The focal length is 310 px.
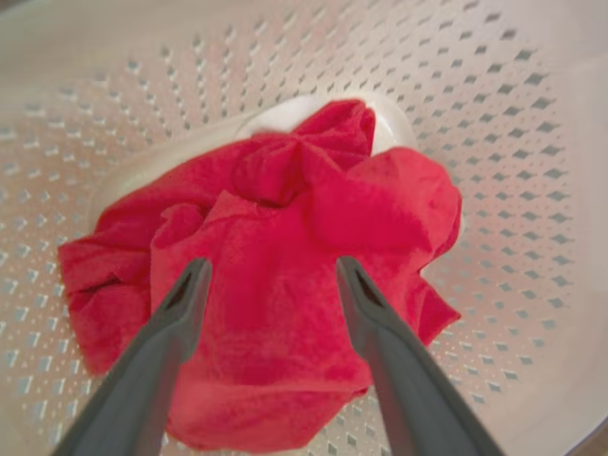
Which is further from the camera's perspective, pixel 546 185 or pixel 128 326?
pixel 546 185

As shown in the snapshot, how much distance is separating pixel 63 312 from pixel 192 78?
14.1cm

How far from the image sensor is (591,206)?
0.549 ft

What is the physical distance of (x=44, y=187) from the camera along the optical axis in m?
0.133

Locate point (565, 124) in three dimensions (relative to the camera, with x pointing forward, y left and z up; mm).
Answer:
(164, -128, 51)

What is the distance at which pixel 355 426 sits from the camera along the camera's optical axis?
0.181 meters

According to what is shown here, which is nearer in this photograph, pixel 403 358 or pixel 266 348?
pixel 403 358

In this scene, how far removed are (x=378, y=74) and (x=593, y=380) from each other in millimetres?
204

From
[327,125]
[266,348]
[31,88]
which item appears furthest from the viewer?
[327,125]

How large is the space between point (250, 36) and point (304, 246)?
10.0cm

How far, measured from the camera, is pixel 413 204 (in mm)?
160

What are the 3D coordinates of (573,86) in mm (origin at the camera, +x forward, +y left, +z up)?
(154, -124, 66)

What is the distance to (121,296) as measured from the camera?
0.159m

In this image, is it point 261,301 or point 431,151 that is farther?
point 431,151

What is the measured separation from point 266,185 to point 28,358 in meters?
0.140

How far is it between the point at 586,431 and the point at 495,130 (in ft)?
0.520

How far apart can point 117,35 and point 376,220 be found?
131 millimetres

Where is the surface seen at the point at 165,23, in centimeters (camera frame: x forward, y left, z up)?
(11.0, 5.1, 7.6)

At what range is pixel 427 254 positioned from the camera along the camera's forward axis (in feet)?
0.537

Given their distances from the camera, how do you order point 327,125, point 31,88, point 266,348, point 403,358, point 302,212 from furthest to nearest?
point 327,125
point 302,212
point 266,348
point 31,88
point 403,358

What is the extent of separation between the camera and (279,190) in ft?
0.562

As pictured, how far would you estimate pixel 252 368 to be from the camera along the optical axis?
0.448 feet

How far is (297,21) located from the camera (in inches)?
5.66
